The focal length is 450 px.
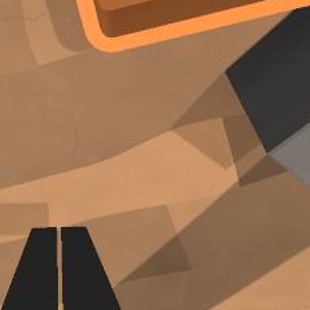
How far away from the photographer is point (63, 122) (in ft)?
0.684

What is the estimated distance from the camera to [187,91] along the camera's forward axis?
20.7cm

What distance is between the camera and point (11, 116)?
0.203 meters

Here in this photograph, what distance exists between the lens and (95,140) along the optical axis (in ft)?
0.713
